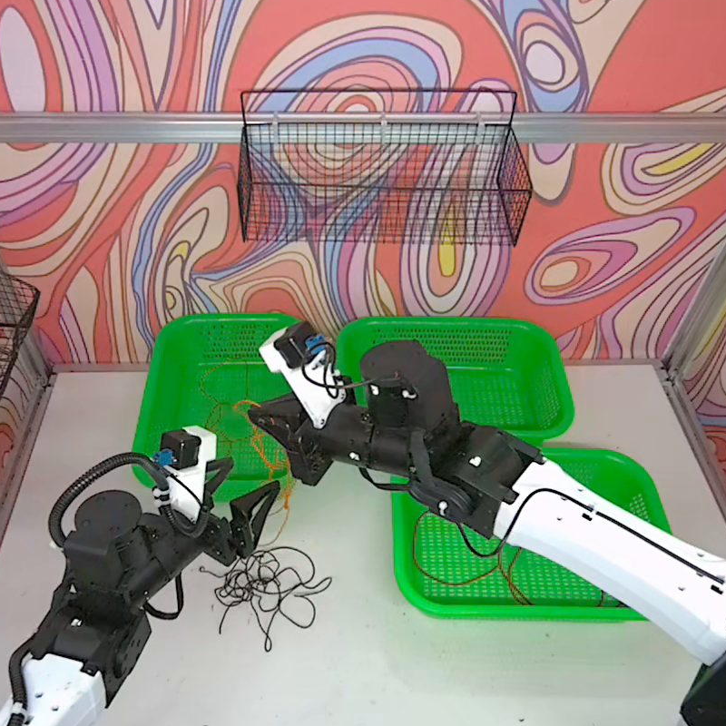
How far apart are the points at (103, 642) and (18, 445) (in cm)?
72.3
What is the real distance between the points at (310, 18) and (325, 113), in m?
0.12
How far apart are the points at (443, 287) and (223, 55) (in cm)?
50.7
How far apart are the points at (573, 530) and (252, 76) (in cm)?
74.7
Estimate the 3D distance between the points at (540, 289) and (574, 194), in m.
0.18
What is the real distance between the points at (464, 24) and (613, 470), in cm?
64.3
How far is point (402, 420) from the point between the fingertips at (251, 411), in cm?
20.3
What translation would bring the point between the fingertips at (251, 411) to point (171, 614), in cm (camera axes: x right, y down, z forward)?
-7.5, 20.2, -3.9
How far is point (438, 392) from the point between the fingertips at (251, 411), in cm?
23.4
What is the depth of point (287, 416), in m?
0.64
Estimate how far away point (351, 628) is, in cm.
91.2
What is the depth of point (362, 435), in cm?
60.3
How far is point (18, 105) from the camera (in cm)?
91.9
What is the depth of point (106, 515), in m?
0.58
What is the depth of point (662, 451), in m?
1.13
